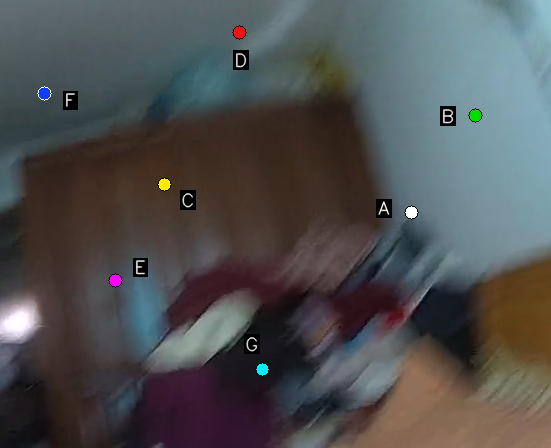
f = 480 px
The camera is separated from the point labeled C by 2.44 metres.
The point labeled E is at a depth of 2.29 metres.
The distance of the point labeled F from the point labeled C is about 0.90 metres.
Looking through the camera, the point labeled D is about 2.43 metres away.
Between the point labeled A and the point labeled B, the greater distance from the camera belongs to the point labeled A.
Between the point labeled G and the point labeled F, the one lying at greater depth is the point labeled F.
